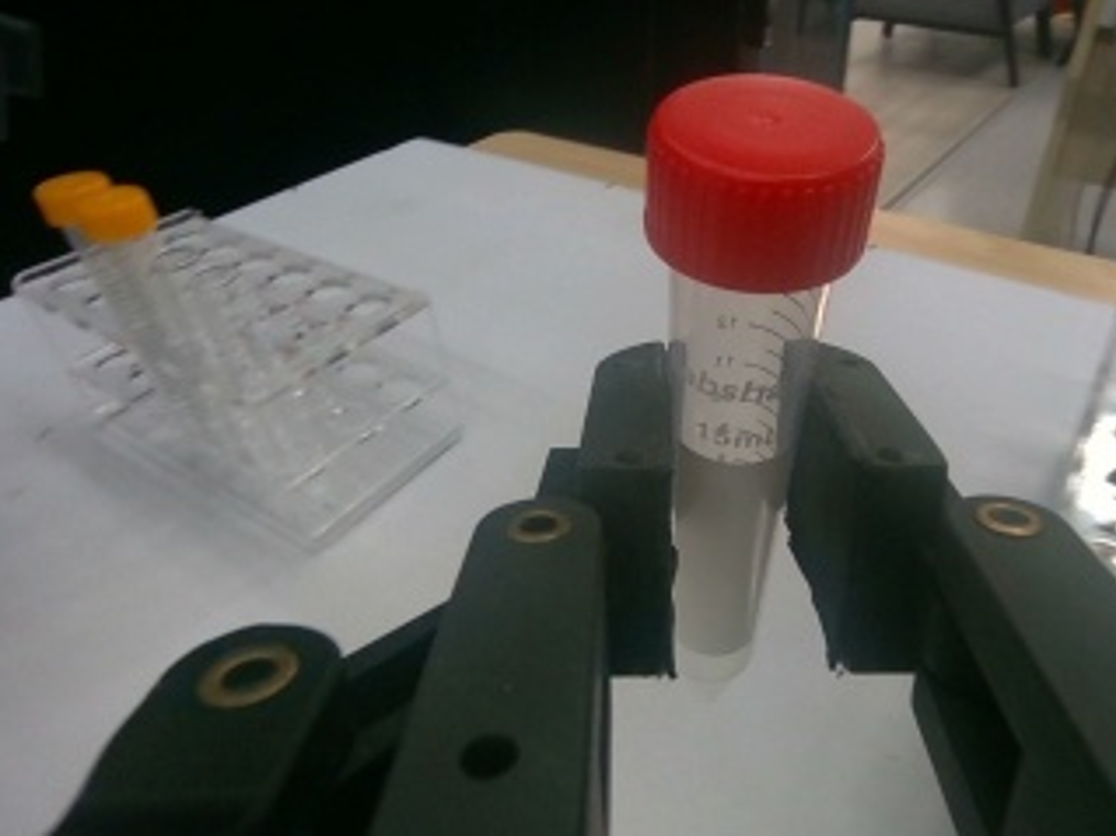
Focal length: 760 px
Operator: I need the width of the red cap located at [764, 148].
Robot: 1.9 cm
